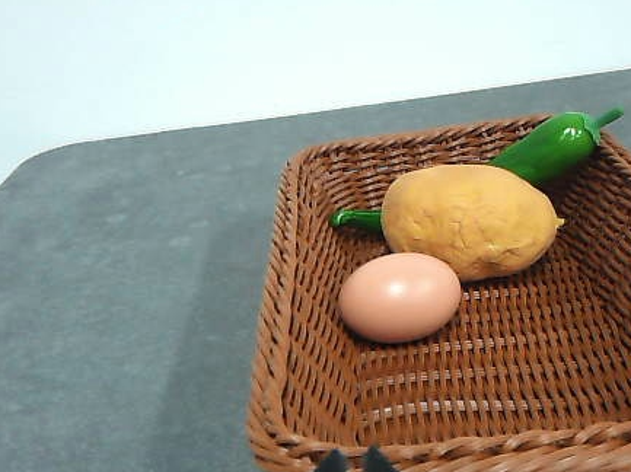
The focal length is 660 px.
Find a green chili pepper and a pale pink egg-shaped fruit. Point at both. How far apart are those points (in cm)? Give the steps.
Green chili pepper: at (566, 137), depth ≈ 37.5 cm
Pale pink egg-shaped fruit: at (397, 297), depth ≈ 30.7 cm
Difference in the image plane ≈ 13.6 cm
Depth difference = 37.5 - 30.7 = 6.8 cm
Distance = √(difference in the image plane² + depth difference²) = √(13.6² + 6.8²) = 15.2 cm
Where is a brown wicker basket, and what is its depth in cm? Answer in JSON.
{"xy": [617, 375], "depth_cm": 29.5}
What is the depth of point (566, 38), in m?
0.703
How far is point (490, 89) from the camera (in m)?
0.711
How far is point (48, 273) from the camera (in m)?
0.455
